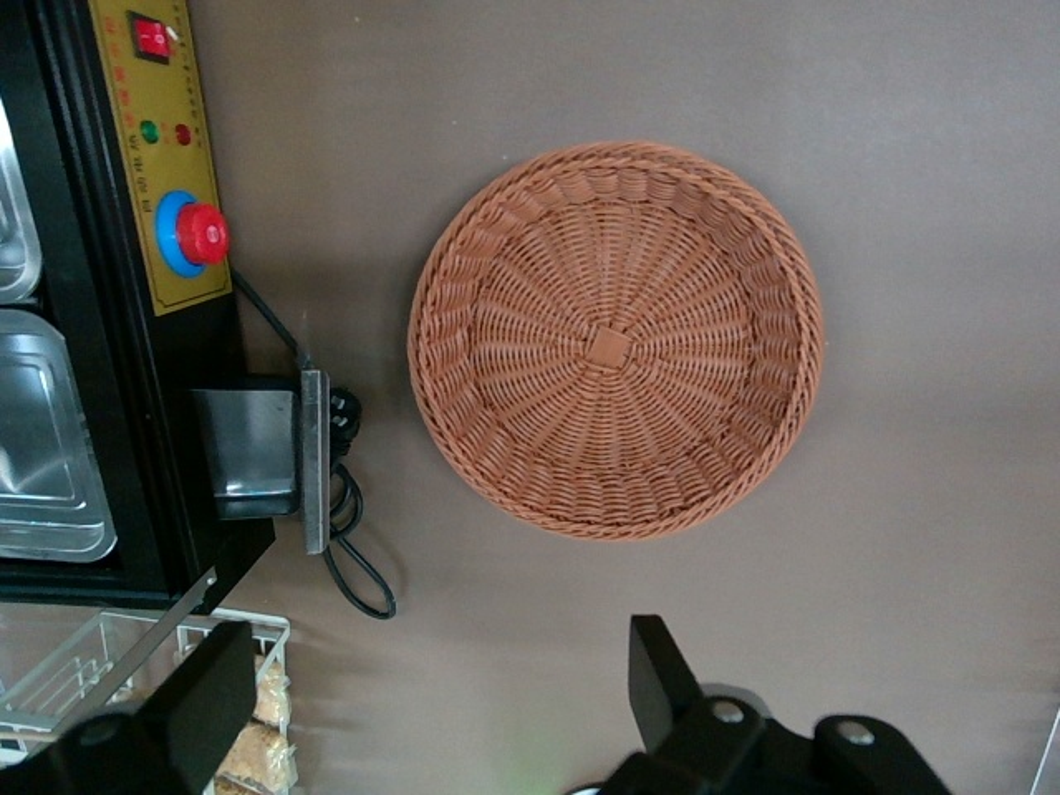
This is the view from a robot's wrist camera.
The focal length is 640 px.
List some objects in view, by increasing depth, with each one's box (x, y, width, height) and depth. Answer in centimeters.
1. black machine: [0, 0, 273, 610]; 40.2 cm
2. white wire basket: [0, 608, 290, 159]; 47.1 cm
3. round wicker basket: [407, 142, 416, 398]; 49.7 cm
4. packaged bread: [217, 722, 79, 73]; 63.3 cm

